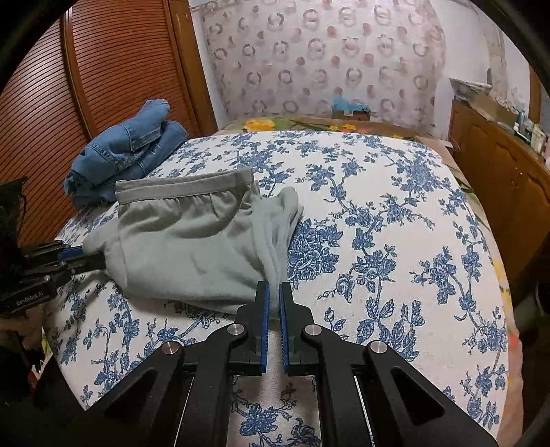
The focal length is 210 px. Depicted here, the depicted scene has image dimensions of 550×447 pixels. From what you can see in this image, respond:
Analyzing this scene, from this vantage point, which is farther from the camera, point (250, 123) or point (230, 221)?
point (250, 123)

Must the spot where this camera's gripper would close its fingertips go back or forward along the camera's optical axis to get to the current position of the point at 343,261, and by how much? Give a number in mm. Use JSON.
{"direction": "forward", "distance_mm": 32}

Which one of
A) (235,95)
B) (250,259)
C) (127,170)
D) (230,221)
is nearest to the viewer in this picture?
(250,259)

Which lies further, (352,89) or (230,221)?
(352,89)

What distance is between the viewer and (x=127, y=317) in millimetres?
149

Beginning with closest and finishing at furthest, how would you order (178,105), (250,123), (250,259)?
(250,259)
(178,105)
(250,123)

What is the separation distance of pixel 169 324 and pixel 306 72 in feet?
6.82

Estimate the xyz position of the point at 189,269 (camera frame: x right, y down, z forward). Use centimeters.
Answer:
(-6.3, 2.5, 15.7)

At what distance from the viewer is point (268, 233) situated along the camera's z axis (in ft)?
0.56

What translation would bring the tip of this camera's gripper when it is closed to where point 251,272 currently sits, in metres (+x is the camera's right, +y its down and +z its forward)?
(-0.015, -0.011, 0.021)

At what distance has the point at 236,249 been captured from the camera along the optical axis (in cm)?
16.7

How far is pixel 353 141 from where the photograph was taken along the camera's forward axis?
334mm

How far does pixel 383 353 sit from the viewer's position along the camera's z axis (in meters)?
0.06

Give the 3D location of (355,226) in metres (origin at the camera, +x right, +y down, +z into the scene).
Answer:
(0.076, -0.010, 0.187)

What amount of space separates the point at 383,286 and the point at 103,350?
235 mm

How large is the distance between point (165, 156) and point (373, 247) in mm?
393

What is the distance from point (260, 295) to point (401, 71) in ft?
6.80

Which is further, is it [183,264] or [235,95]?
[235,95]

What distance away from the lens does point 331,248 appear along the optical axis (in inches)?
6.74

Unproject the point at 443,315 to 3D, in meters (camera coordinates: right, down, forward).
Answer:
(0.125, 0.058, 0.114)

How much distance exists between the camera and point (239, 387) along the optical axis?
0.11m

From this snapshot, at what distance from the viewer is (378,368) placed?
57 mm

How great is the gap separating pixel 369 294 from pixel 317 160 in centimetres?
21.3

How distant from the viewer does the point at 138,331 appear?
0.14 meters

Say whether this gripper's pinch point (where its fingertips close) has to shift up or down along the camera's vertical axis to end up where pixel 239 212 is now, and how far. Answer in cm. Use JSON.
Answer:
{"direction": "up", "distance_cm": 5.8}

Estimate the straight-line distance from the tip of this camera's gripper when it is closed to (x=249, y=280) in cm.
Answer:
2.5

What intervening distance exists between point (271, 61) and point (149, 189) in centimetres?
205.0
